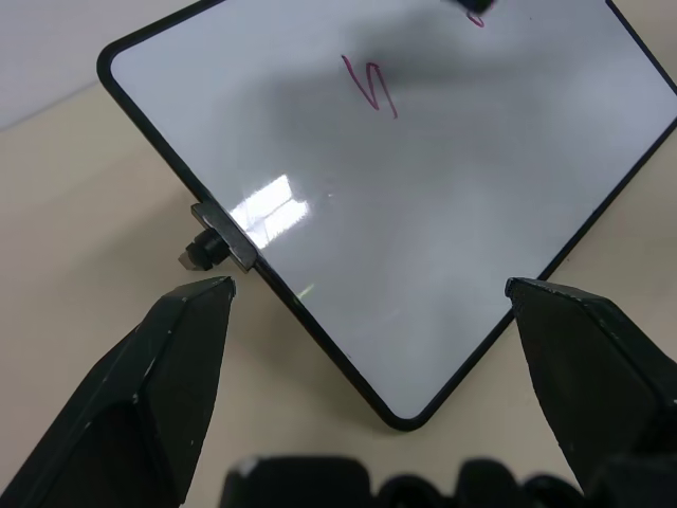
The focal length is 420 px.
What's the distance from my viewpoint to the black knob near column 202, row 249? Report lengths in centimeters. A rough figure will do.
16 cm
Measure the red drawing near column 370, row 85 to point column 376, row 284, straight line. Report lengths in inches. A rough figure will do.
4 in
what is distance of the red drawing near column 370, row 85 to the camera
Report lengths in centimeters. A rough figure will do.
19 cm
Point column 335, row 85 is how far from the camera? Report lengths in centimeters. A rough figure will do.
18 cm
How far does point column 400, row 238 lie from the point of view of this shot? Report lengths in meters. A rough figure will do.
0.18 m
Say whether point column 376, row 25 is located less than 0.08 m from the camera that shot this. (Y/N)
N
